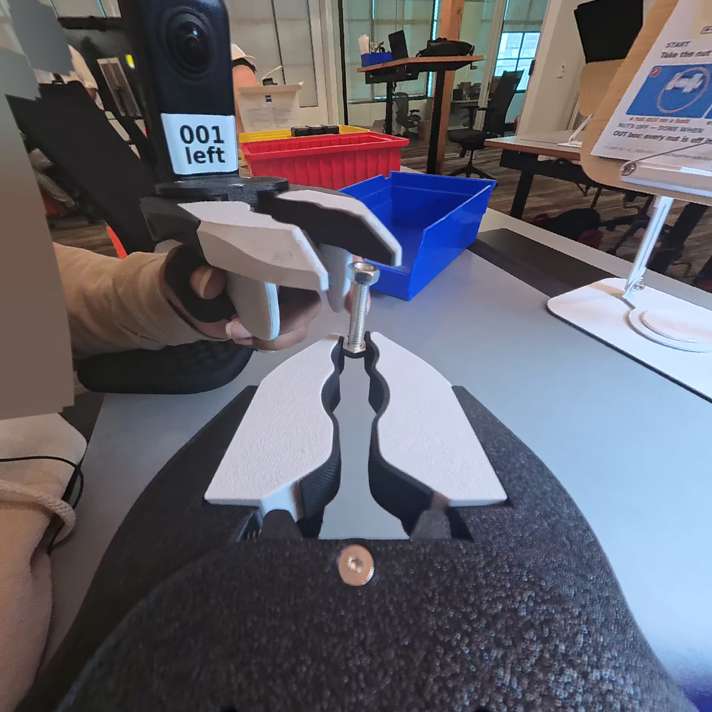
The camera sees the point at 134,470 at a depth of 24.6cm.
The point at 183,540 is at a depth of 5.7cm.
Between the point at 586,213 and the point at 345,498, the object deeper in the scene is the point at 586,213.
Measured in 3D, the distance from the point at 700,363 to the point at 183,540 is 46.1cm.
